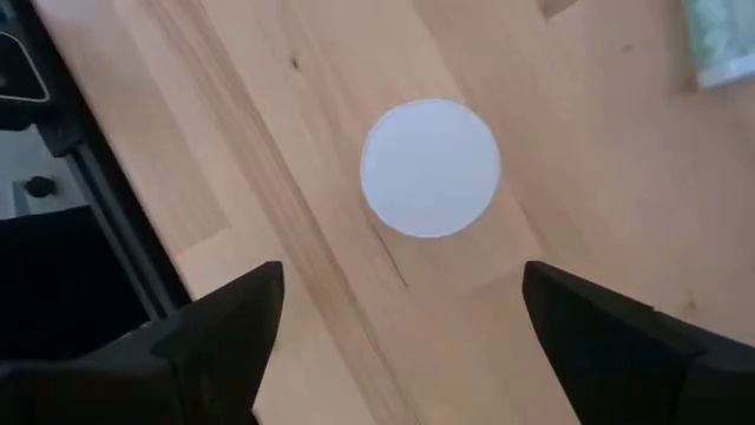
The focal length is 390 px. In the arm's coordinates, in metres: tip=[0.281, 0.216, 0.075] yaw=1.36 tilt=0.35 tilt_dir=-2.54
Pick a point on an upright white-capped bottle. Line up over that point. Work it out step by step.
Upright white-capped bottle: pixel (428, 168)
Going straight down, the gripper lands at: (443, 229)
Error right in the picture ≈ 0.001 m
Error up in the picture ≈ 0.031 m
Picture right, in the arm's axes = (cos(yaw), sin(yaw)) = (cos(1.36), sin(1.36)) = (0.209, 0.978)
Picture up, in the arm's axes = (-sin(yaw), cos(yaw)) = (-0.978, 0.209)
Move = error right · picture right + error up · picture up = 0.001 · (0.209, 0.978) + 0.031 · (-0.978, 0.209) = (-0.030, 0.007) m
Target = tip + move = (0.281, 0.216) + (-0.030, 0.007) = (0.251, 0.223) m
Length of the move = √((-0.030)² + 0.007²) = 0.031 m
Lined up before moving (within 0.02 m)? 0.031 ≥ 0.02, so no
